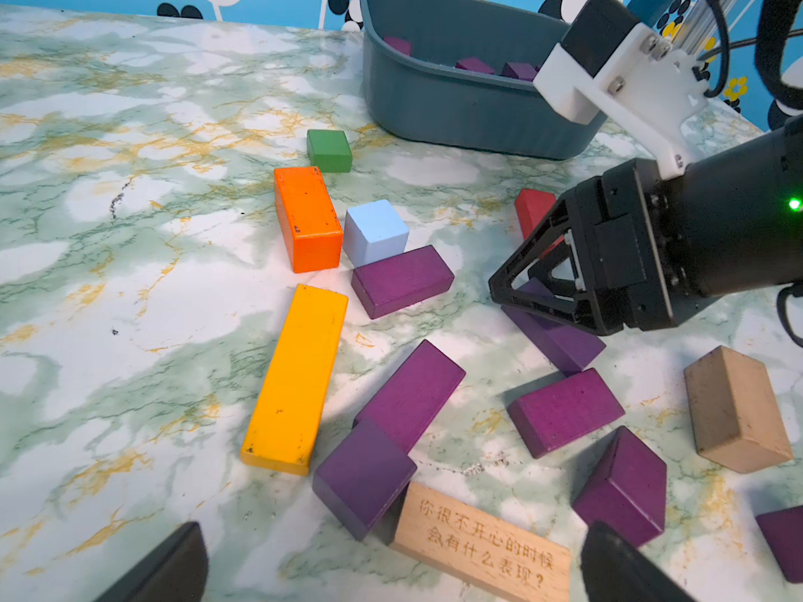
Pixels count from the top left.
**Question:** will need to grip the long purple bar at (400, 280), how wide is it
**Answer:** 0.032 m

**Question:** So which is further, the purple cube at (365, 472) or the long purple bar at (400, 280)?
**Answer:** The long purple bar

